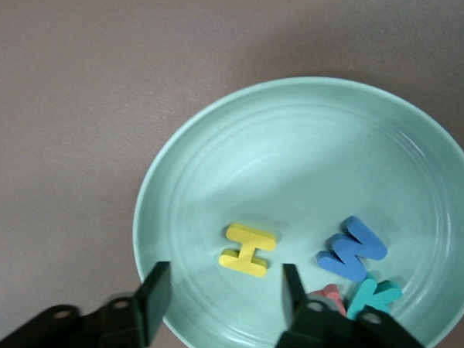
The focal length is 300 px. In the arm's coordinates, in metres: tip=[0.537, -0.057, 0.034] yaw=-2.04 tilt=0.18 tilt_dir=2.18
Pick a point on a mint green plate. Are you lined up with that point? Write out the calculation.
Mint green plate: pixel (286, 158)
Going straight down, the gripper lands at: (233, 256)
Error right in the image: about 0.034 m
Error up in the image: about 0.064 m
Image right, in the arm's axes = (cos(yaw), sin(yaw)) = (cos(-2.04), sin(-2.04)) = (-0.452, -0.892)
Image up, in the arm's axes = (-sin(yaw), cos(yaw)) = (0.892, -0.452)
Move = error right * image right + error up * image up = 0.034 * (-0.452, -0.892) + 0.064 * (0.892, -0.452) = (0.042, -0.059) m
Goal = tip + move = (0.537, -0.057) + (0.042, -0.059) = (0.579, -0.116) m
Length of the move = sqrt(0.042^2 + (-0.059)^2) = 0.072 m
Lined up (within 0.02 m)? 0.072 >= 0.02, so no
